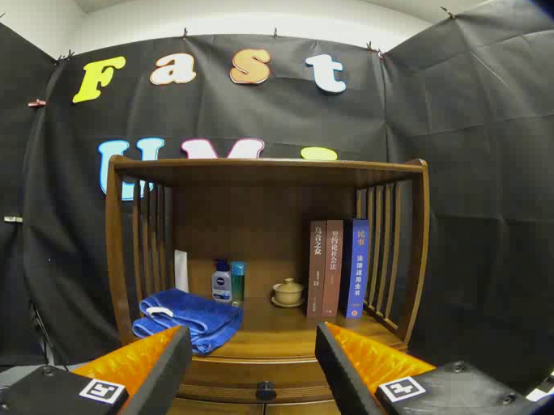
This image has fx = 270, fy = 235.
Q1. Work out how far point <97, 219> is from the camera's viewpoint. (Unit: cm)
A1. Somewhere near 97.4 cm.

Q2. What's the depth to point <450, 161> (cm)?
A2. About 90.1 cm.

Q3. How far are the countertop at <291, 332> and the wooden cabinet at <266, 263> from each other (cm)?
A3. Best guess: 27.2 cm.

Q4. What distance separates the countertop at <291, 332> from the camera (cm)?
A4. The camera is 50.7 cm from the countertop at <291, 332>.

Q5. Compute the norm of the vector from the folded blue towel at <189, 317> to the dark round knob at <265, 391>. (Unit: cm)
A5. Estimated: 21.6 cm.

Q6. Taking 30 cm as the threshold, is the dark round knob at <265, 391> beyond it from the camera?
A6. Yes

Q7. How far from point <92, 96> is point <342, 260> (cm)?
A7. Estimated: 142.5 cm.

